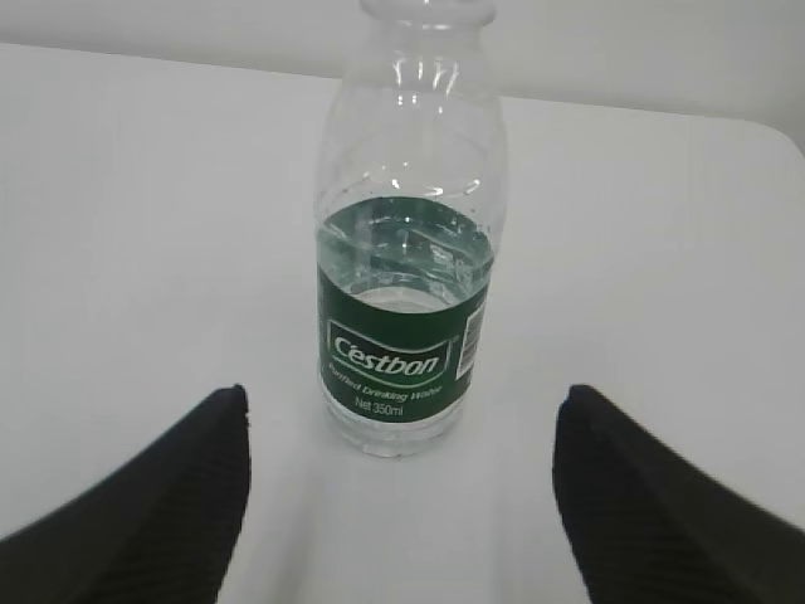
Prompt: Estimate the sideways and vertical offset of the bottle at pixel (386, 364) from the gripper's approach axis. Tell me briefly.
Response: You'd move 0.3 centimeters left and 3.1 centimeters down.

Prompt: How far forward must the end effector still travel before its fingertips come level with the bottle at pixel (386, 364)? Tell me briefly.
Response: Something like 6.6 centimeters.

